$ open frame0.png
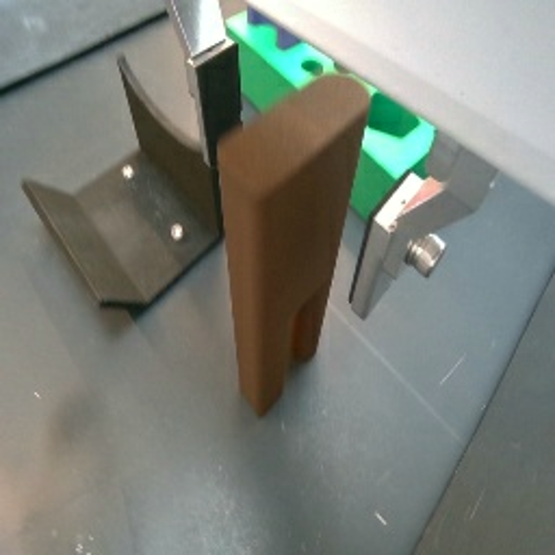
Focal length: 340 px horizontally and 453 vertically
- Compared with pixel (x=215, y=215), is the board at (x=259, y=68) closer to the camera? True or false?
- false
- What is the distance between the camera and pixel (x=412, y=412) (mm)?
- 226 mm
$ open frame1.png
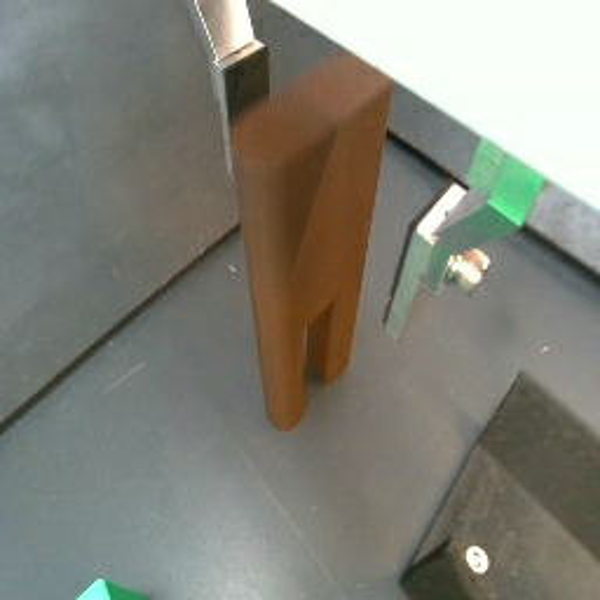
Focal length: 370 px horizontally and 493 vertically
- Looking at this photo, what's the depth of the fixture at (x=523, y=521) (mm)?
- 196 mm
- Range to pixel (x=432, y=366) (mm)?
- 247 mm
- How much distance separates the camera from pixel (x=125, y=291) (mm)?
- 256 mm
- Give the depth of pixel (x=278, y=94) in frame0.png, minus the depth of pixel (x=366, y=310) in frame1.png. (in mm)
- 62 mm
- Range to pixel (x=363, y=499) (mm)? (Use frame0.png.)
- 202 mm
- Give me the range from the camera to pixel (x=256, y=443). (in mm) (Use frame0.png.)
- 216 mm
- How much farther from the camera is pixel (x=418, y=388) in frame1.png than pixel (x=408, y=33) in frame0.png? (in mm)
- 171 mm
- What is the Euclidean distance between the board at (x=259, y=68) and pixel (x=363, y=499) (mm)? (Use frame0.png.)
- 301 mm
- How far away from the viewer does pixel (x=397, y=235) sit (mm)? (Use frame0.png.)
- 109 mm
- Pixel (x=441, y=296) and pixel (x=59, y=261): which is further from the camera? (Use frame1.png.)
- pixel (x=441, y=296)
